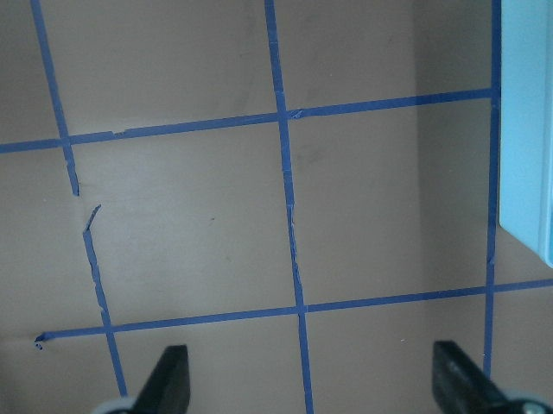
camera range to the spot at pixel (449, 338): 52.4 centimeters
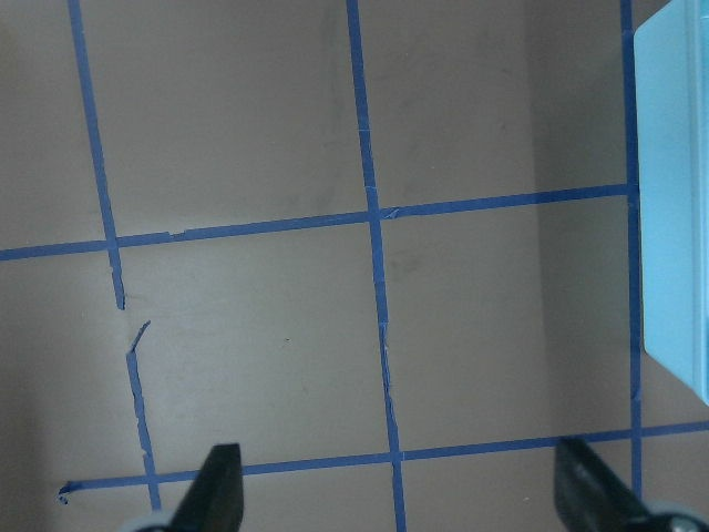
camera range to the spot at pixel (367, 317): 49.3 centimeters
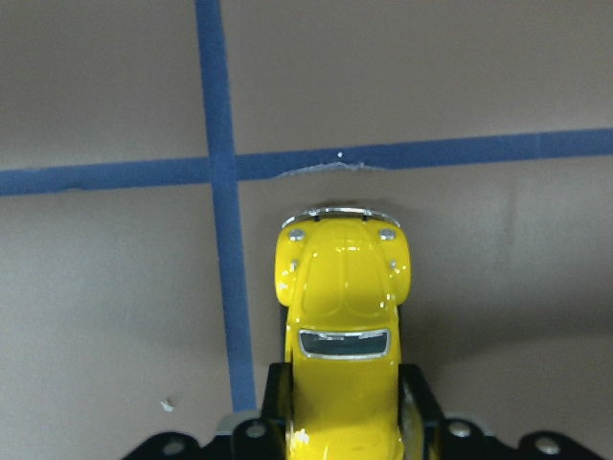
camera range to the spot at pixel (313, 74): 16.6 centimeters
